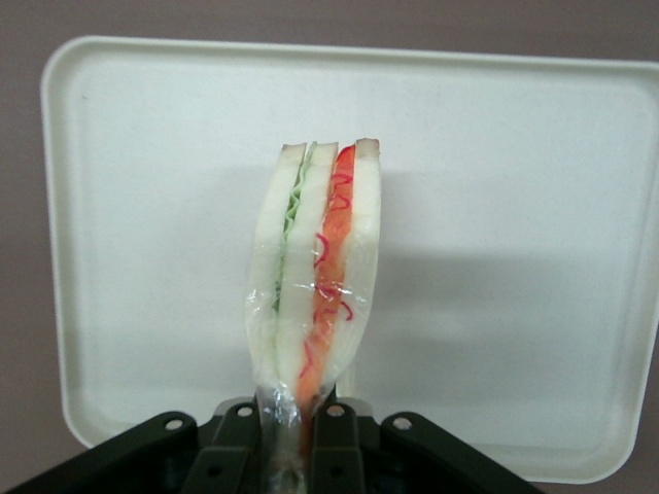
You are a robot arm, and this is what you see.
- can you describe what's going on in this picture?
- a black gripper is holding a sandwich in clear plastic wrap, with green and orange-red fillings between white bread. behind it is a white tray with rounded corners, resting on a brownish surface.
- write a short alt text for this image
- a black gripper holding a plastic-wrapped sandwich over a white tray.
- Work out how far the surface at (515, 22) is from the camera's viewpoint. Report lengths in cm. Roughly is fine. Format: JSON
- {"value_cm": 23}
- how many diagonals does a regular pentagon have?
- a regular pentagon has five diagonals.
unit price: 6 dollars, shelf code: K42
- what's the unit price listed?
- the unit price is 6 dollars.
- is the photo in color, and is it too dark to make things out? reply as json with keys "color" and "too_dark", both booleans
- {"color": true, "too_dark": false}
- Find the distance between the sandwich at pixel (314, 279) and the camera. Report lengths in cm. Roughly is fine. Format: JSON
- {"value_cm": 13}
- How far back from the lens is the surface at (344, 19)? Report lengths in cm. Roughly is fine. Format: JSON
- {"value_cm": 23}
